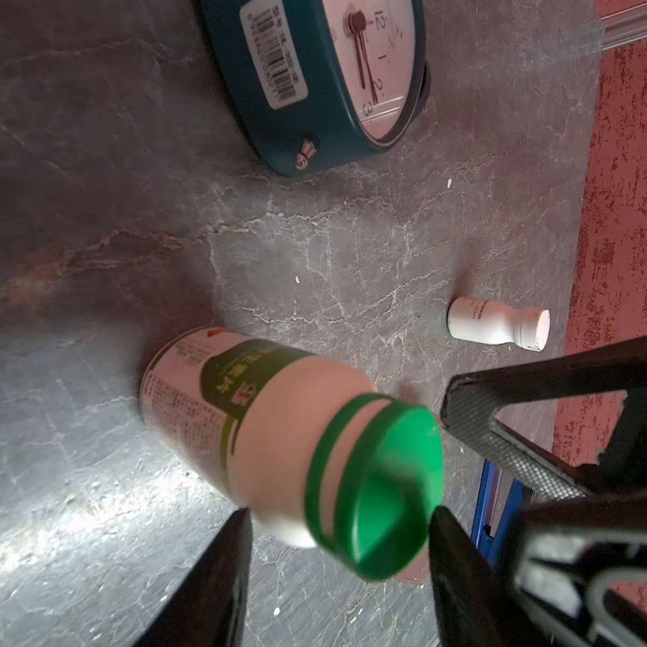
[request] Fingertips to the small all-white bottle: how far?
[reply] 238 millimeters
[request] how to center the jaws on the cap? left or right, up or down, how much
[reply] 9 millimeters to the right / 19 millimeters up
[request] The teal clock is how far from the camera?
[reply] 124 millimeters
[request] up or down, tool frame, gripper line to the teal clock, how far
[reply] 99 millimeters up
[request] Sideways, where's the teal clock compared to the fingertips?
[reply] 5 millimeters to the left
